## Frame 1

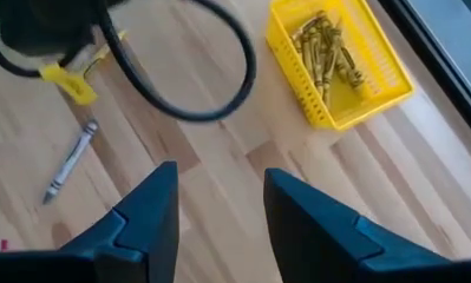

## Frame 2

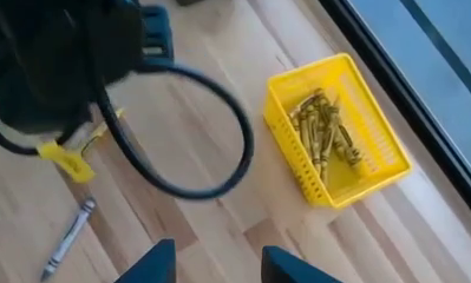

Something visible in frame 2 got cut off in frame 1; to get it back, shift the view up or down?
up

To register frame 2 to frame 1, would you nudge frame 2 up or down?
up

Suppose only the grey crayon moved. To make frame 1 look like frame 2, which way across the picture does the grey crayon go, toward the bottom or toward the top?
toward the bottom

